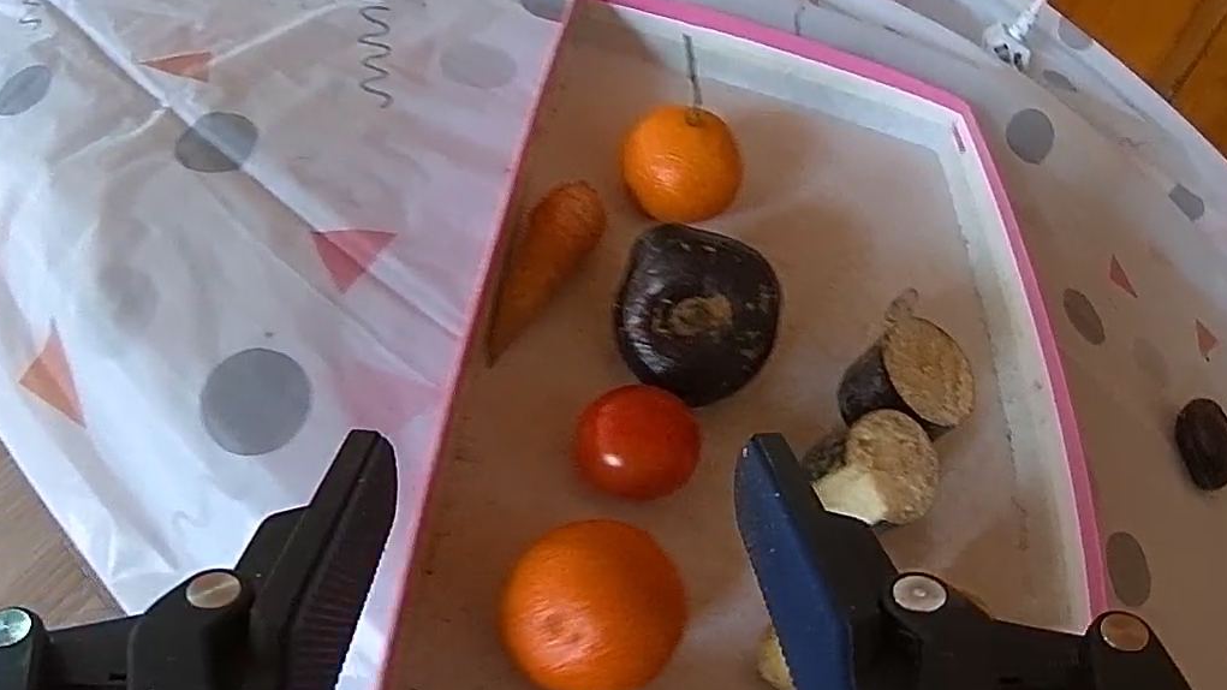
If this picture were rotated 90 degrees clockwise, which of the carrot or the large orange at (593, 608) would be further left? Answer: The large orange.
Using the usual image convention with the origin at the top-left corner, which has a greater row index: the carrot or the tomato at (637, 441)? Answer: The tomato.
